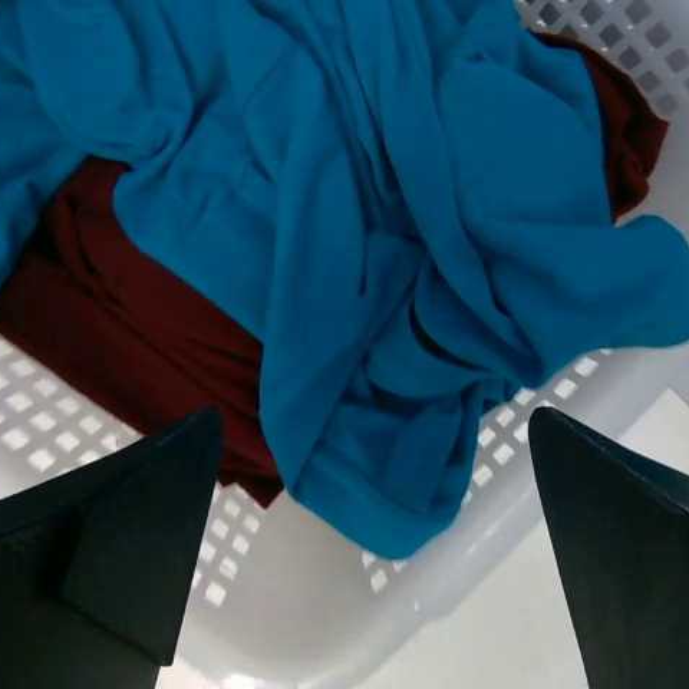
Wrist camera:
required lateral move for the white lattice basket near column 293, row 609: left
finger-to-cloth near column 371, row 178 gap (cm): 10.0
depth at the white lattice basket near column 293, row 609 (cm): 20.4
